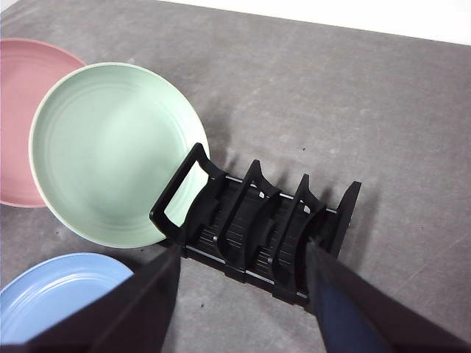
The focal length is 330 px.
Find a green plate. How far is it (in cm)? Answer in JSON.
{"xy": [115, 129], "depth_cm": 37.2}
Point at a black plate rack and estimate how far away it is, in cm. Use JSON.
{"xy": [244, 228], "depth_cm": 38.4}
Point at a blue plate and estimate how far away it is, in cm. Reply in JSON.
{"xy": [66, 282], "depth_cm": 37.8}
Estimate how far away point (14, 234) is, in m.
0.431
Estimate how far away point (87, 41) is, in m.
0.673
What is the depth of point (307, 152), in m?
0.452
